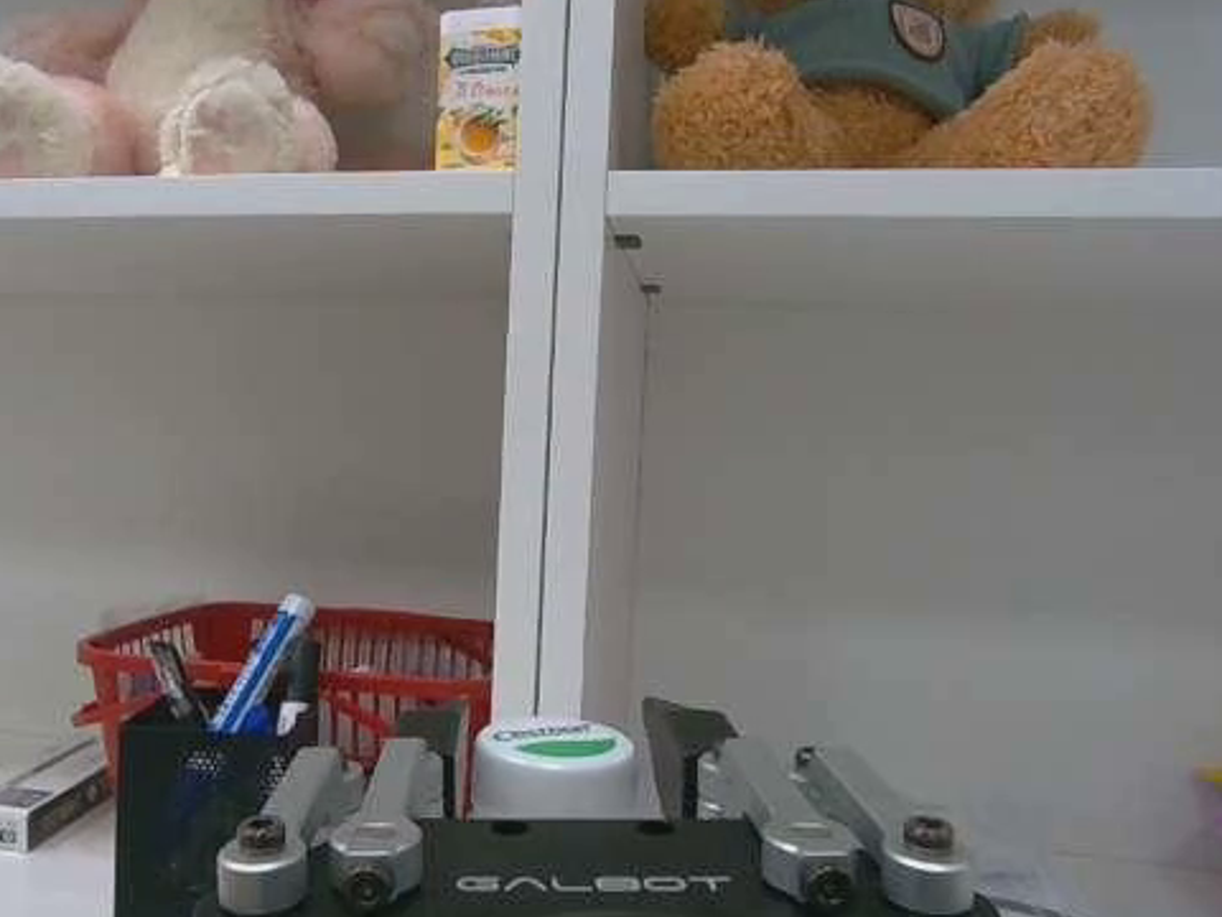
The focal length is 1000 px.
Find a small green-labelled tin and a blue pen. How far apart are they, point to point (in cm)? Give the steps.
Small green-labelled tin: at (553, 765), depth ~ 18.4 cm
Blue pen: at (260, 663), depth ~ 46.9 cm
Gap across the image ~ 12.7 cm
Depth gap = 46.9 - 18.4 = 28.5 cm
Total distance = sqrt(gap across the image**2 + depth gap**2) = sqrt(12.7**2 + 28.5**2) = 31.2 cm
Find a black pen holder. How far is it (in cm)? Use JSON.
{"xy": [197, 849], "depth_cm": 41.3}
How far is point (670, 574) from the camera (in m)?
0.637
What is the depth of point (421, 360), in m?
0.660
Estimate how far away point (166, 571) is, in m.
0.708
